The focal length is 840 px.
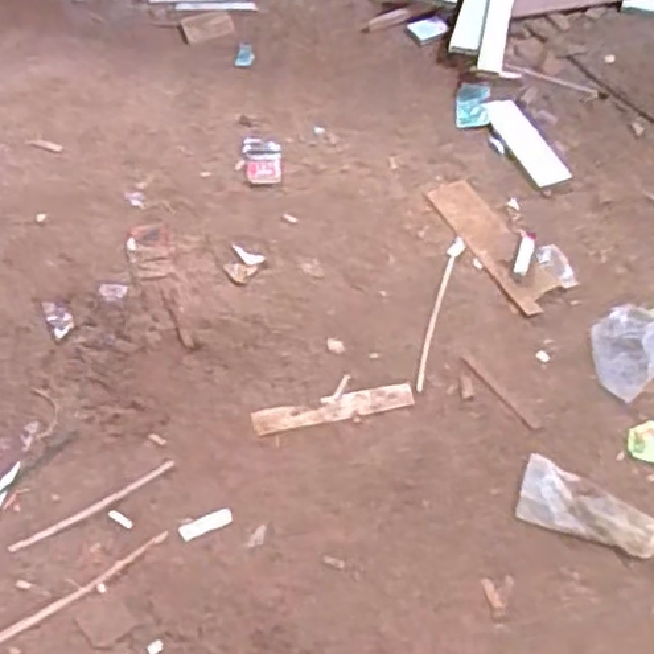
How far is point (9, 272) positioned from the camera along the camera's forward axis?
174.2 cm

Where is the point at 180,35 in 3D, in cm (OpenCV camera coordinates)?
(-39.8, -79.1, 219.6)

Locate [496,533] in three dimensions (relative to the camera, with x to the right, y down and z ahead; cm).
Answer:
(27.0, 32.8, 139.6)

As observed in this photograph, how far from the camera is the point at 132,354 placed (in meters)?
1.610

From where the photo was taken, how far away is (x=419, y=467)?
4.815 ft

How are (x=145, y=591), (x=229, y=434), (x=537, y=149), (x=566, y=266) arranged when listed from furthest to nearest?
(x=537, y=149)
(x=566, y=266)
(x=229, y=434)
(x=145, y=591)

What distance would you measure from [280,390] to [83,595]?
0.473 m

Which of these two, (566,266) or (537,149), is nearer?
(566,266)

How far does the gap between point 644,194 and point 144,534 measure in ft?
4.164

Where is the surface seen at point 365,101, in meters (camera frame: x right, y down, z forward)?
(0.092, -0.542, 1.976)

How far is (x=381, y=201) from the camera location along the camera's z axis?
5.914 ft

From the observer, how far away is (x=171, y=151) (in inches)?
75.63

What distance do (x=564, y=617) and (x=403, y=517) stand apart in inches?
10.99

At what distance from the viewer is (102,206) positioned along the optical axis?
1.820 meters

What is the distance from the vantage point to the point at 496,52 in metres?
2.014

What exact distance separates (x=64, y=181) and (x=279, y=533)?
3.213ft

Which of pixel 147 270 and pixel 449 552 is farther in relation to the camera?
pixel 147 270

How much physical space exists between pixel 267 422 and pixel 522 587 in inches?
19.14

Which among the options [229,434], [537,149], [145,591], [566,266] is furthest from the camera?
[537,149]

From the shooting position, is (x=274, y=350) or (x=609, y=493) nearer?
(x=609, y=493)

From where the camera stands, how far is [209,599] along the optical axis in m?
1.342

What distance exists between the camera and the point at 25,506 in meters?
1.455

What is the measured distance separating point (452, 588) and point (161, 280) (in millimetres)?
803
